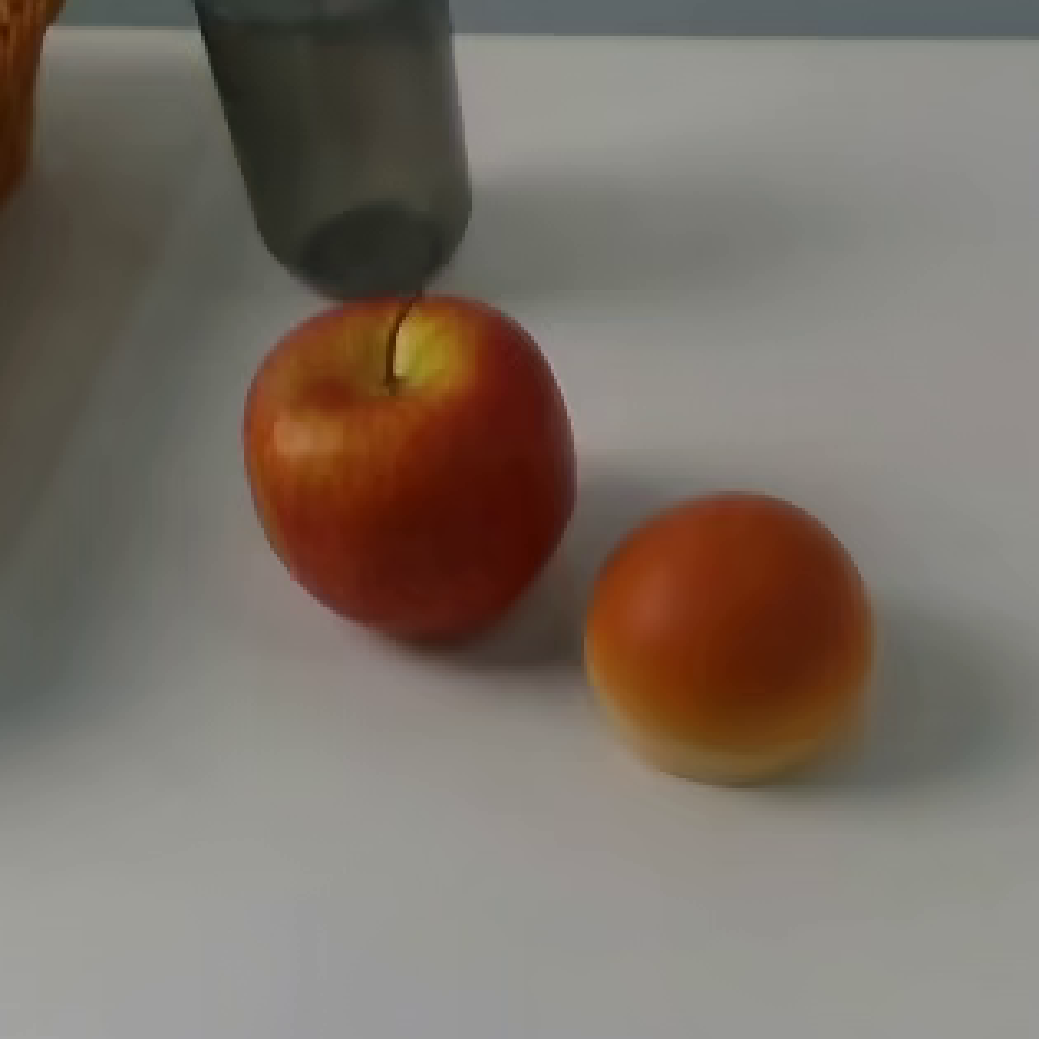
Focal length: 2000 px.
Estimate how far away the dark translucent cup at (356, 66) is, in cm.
53.9
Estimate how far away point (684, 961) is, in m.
0.437
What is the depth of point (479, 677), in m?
0.491
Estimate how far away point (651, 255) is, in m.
0.591
